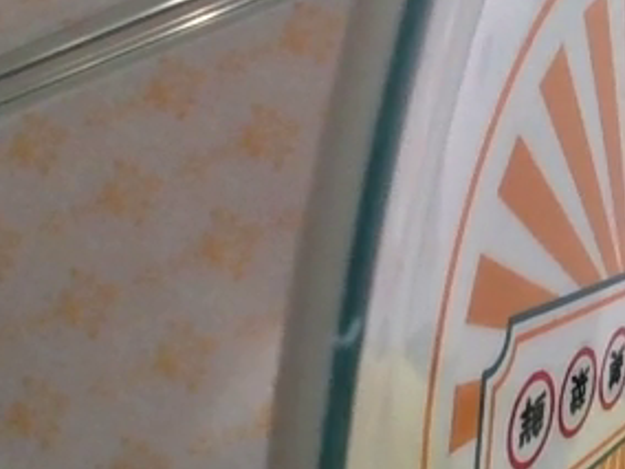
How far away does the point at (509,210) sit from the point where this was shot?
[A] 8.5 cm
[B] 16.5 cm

[A] 8.5 cm

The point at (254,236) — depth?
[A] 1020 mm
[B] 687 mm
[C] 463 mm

[B] 687 mm

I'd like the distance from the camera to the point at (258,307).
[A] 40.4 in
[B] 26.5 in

[B] 26.5 in

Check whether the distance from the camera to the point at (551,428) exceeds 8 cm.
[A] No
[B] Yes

[B] Yes

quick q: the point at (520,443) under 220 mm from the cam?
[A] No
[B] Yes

[B] Yes

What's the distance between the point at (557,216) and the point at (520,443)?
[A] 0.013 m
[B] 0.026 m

[B] 0.026 m

